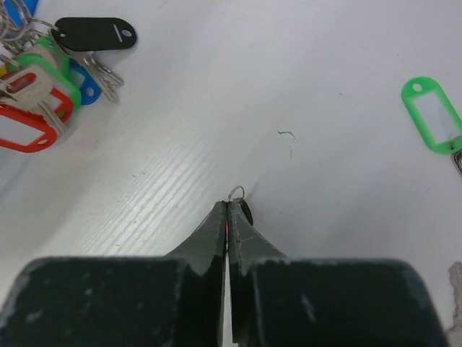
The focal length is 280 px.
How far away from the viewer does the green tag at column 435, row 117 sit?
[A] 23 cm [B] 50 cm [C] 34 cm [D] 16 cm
D
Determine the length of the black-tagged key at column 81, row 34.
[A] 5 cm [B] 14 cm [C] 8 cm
A
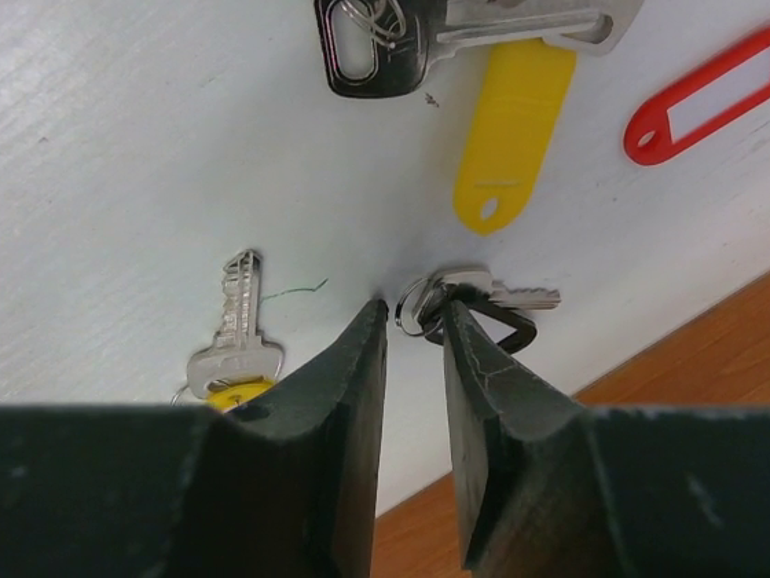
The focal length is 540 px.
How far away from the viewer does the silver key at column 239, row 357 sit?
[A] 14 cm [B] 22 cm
A
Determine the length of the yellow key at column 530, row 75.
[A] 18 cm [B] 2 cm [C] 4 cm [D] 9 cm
C
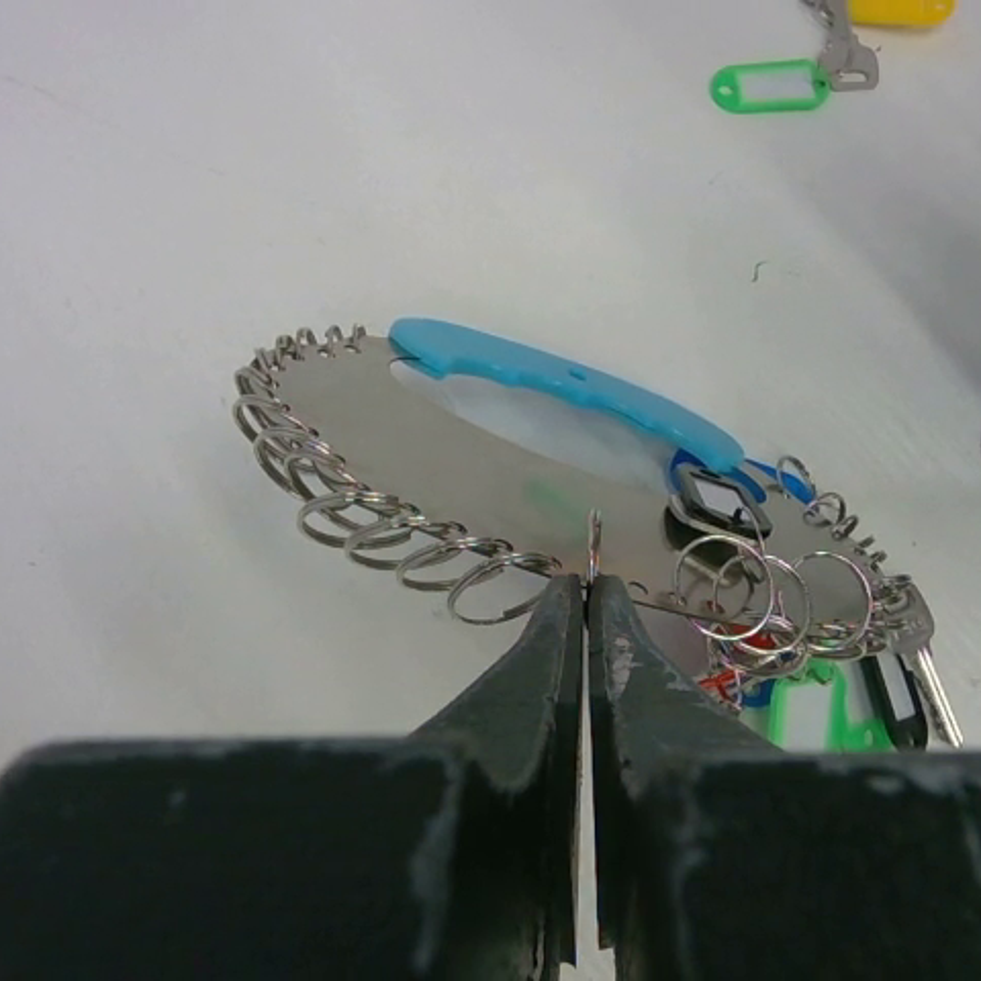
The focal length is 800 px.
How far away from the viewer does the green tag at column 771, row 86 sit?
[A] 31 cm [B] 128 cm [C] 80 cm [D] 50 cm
A
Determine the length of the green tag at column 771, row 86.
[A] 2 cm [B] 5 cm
B
